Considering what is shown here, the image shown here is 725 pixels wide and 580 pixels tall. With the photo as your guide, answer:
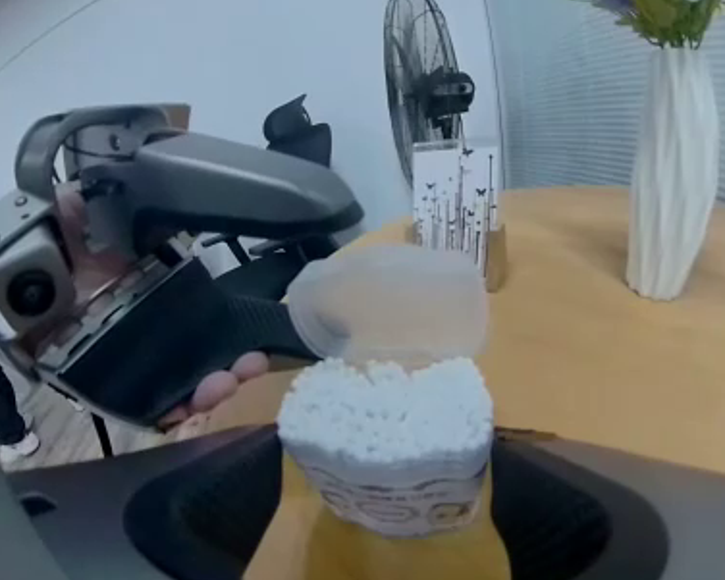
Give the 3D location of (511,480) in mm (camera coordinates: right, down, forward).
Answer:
(41, 54, 66)

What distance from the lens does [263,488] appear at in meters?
0.08

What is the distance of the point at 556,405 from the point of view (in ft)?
0.47

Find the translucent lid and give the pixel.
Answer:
(386, 307)

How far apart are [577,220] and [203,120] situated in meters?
1.67

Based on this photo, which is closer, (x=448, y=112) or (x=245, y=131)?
(x=448, y=112)

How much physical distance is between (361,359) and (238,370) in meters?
0.06

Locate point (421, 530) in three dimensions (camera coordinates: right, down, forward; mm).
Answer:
(23, 103, 102)

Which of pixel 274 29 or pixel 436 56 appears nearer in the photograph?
pixel 436 56

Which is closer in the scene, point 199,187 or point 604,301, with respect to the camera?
point 199,187

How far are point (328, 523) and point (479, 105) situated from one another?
1641mm

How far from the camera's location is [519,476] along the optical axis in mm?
63

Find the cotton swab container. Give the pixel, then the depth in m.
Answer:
[386,465], 0.075 m

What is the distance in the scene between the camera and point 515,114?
3.714 feet

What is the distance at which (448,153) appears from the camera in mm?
263

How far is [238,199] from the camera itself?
3.31 inches

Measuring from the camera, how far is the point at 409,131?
1.16m

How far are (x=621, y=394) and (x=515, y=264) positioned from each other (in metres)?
0.19

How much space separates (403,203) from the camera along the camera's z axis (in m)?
1.57
